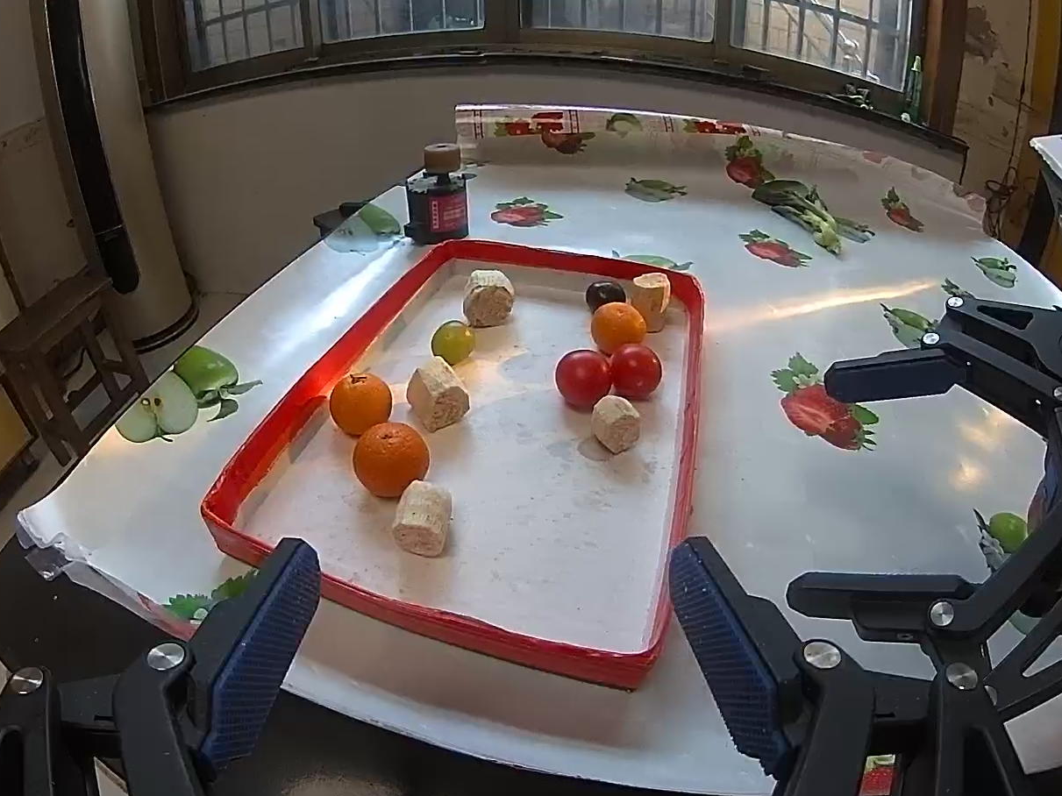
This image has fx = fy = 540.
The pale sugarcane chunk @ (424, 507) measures 23 mm across.
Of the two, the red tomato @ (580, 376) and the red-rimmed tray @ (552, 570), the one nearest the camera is the red-rimmed tray.
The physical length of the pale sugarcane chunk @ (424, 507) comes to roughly 32 mm.
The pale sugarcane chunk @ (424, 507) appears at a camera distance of 223 mm.
